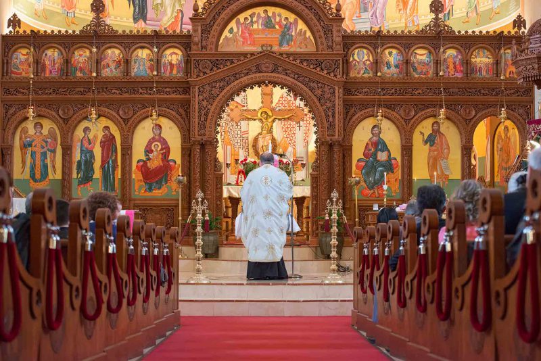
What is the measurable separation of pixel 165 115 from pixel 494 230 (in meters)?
15.2

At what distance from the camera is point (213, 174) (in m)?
18.7

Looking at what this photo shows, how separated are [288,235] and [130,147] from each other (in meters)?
4.29

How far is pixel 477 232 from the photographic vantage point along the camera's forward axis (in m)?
4.75

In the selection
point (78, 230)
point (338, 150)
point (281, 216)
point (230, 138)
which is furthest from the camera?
point (230, 138)

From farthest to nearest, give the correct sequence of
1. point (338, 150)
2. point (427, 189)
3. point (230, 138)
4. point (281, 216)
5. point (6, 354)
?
point (230, 138)
point (338, 150)
point (281, 216)
point (427, 189)
point (6, 354)

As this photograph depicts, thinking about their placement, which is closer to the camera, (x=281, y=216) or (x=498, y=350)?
(x=498, y=350)

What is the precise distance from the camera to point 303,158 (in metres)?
22.0

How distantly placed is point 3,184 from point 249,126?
18.5 meters

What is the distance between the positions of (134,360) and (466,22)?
1717 cm

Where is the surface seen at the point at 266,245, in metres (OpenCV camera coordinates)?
(-0.06, 1.09, 13.77)

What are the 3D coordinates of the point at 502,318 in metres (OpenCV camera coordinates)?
(1.25, 0.75, 4.46)

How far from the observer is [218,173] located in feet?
61.5

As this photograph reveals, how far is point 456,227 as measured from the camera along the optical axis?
529cm

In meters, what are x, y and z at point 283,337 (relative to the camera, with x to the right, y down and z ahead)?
(0.13, 1.63, 8.55)

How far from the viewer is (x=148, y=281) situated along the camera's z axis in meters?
8.12

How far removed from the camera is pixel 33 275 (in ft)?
15.0

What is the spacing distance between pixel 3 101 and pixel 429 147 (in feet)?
32.5

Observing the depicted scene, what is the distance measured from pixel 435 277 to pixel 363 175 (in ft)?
43.5

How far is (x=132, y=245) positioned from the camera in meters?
7.14

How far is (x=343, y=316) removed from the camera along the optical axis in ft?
39.6

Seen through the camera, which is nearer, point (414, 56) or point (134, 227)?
point (134, 227)
